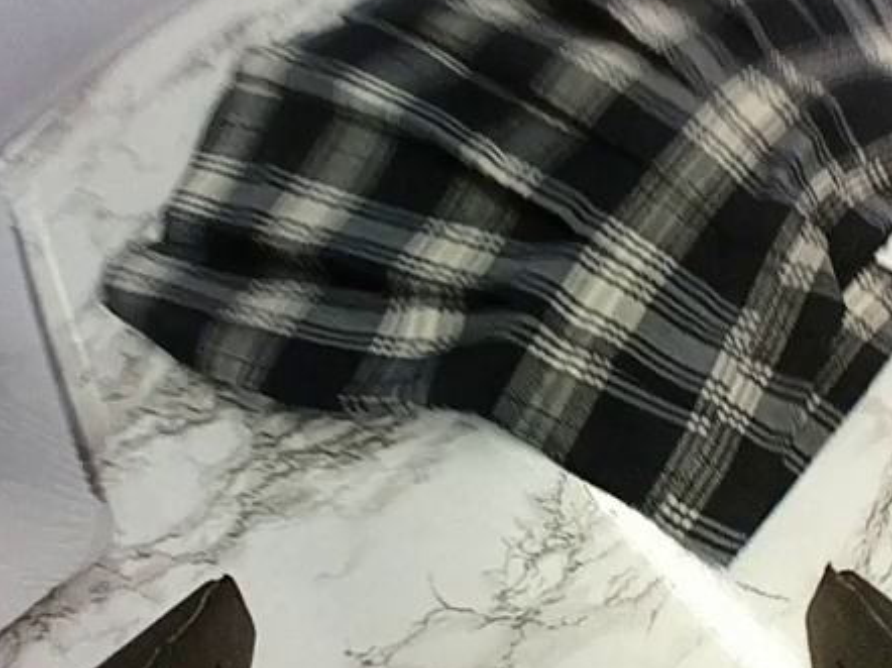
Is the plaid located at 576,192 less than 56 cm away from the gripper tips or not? yes
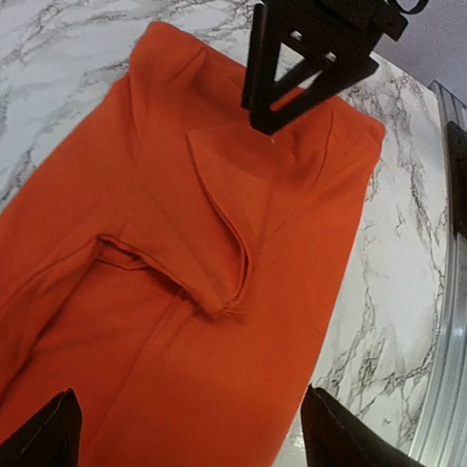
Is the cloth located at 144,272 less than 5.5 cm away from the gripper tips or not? no
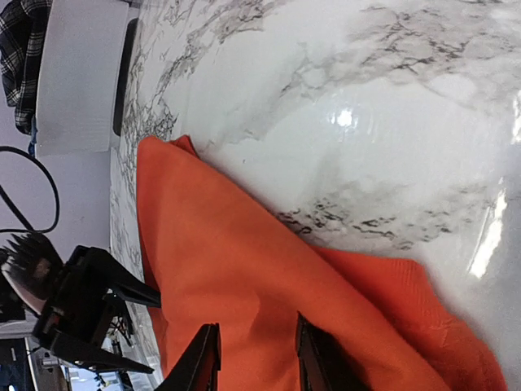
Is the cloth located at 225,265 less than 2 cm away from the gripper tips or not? no
